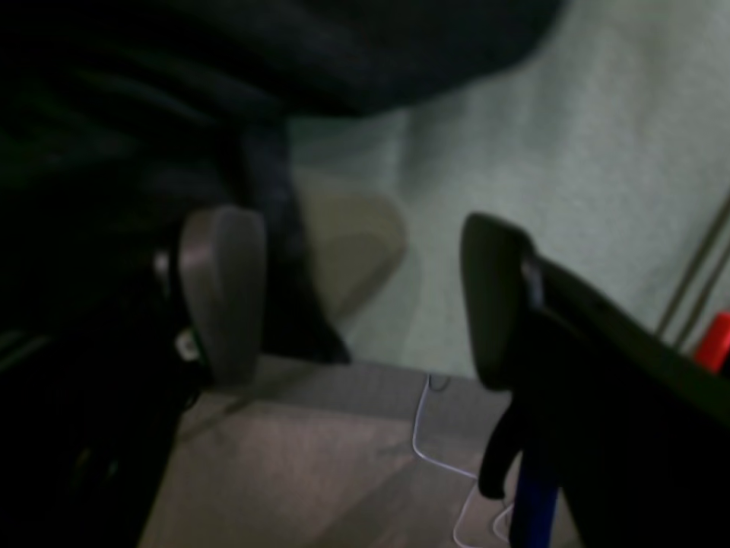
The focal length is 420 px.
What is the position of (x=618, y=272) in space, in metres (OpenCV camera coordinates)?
(0.089, -0.001, 0.147)

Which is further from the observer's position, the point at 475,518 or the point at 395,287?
the point at 475,518

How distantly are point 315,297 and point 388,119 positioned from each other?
58 mm

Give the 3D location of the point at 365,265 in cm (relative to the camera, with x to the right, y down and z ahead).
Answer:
(0.0, -0.3, 13.3)

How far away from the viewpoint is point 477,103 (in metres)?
0.12

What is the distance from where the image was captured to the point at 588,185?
0.447 ft

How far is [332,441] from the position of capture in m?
0.98

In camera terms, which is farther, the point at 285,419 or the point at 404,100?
the point at 285,419

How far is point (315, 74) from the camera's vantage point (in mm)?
116

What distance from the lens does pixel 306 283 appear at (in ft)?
0.43

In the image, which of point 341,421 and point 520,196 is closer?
point 520,196

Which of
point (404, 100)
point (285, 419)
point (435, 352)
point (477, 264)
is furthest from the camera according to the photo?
point (285, 419)

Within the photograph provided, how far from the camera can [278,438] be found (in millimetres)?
968

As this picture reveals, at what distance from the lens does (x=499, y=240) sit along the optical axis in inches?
3.31

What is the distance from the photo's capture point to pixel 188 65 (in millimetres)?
110

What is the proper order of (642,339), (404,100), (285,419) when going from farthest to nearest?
(285,419)
(404,100)
(642,339)

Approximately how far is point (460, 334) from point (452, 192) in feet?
0.16

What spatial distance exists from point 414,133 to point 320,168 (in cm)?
3.0

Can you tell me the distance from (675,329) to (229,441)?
978 mm

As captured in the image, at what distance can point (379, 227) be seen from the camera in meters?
0.13

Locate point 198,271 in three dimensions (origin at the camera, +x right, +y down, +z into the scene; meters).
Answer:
(-0.030, 0.000, 0.076)

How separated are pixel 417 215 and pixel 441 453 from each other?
101.9cm
